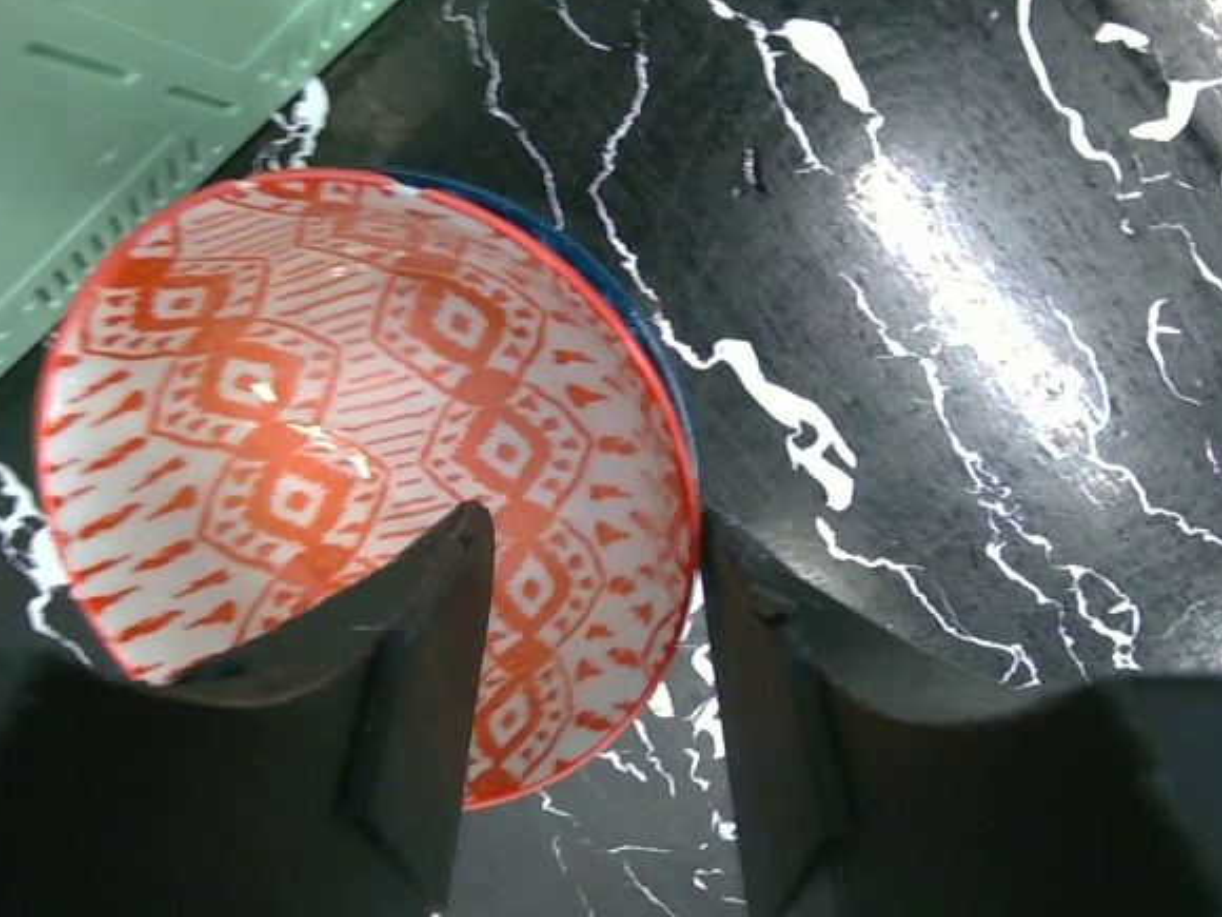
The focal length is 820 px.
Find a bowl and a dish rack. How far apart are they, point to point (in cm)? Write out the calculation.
Bowl: pixel (319, 357), depth ~ 17.2 cm
Dish rack: pixel (116, 43), depth ~ 13.3 cm
Offset across the image ~ 5.3 cm
Depth offset = 17.2 - 13.3 = 3.9 cm
Straight-line distance = sqrt(offset across the image**2 + depth offset**2) = sqrt(5.3**2 + 3.9**2) = 6.6 cm
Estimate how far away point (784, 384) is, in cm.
20.0
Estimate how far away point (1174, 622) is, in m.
0.208
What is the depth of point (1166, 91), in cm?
18.1
